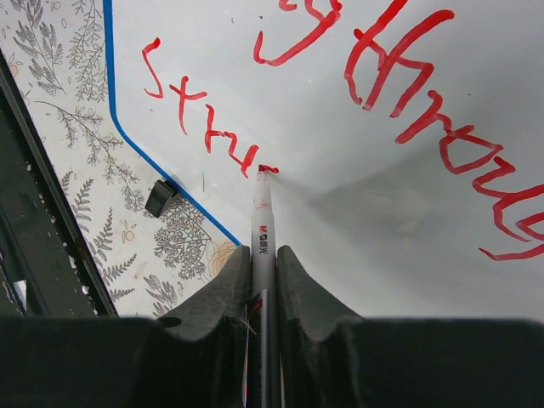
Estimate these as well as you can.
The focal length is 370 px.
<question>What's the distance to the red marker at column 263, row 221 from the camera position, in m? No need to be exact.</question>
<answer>0.16 m.</answer>
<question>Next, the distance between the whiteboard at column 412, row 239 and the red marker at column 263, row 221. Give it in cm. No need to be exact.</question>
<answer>6 cm.</answer>
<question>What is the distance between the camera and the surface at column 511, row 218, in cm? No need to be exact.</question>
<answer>12 cm.</answer>
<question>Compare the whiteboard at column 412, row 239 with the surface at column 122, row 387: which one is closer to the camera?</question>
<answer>The surface at column 122, row 387.</answer>
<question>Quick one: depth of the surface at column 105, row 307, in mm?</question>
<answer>296 mm.</answer>
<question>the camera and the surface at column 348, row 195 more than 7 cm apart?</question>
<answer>Yes.</answer>
